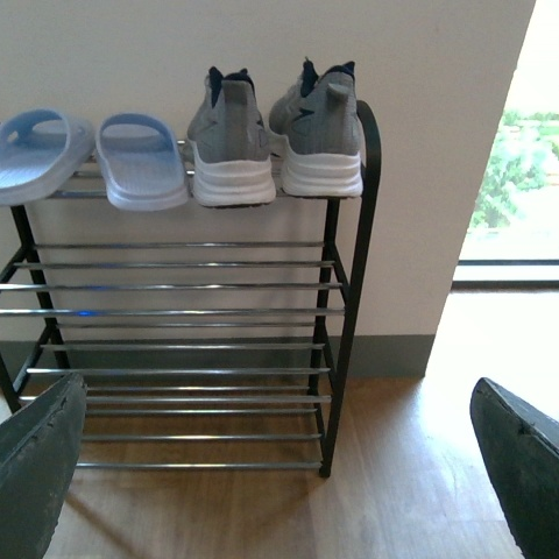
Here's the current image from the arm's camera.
Could you tell me the width of the sneaker near <226, 134>? No need to be exact. Answer in a sentence.

My estimate is 3 inches.

Which of the sneaker near <226, 134> and the rack is the camera farther from? Tell me briefly.

Probably the rack.

What's the biggest dimension of the sneaker near <226, 134>? No need to be exact. Tell me briefly.

Looks like 5 inches.

